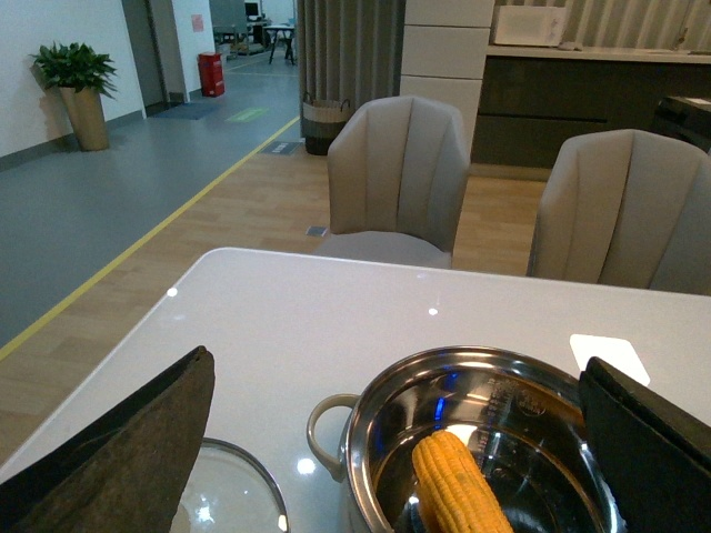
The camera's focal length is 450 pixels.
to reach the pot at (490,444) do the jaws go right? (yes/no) yes
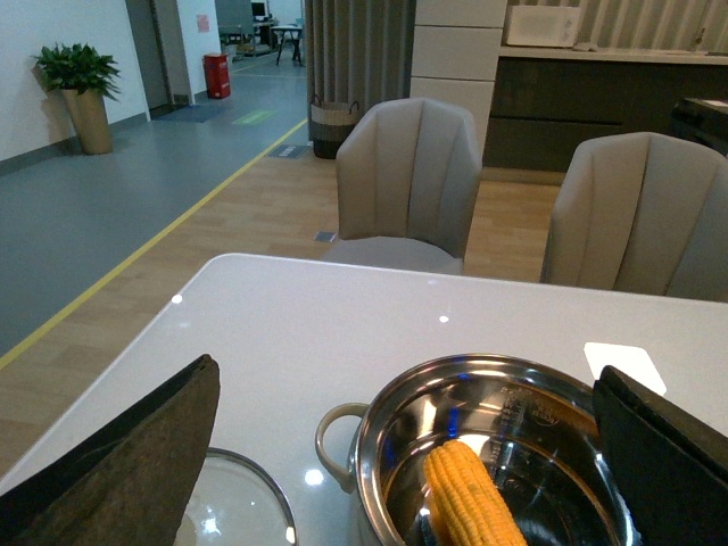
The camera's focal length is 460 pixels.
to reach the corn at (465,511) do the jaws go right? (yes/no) yes
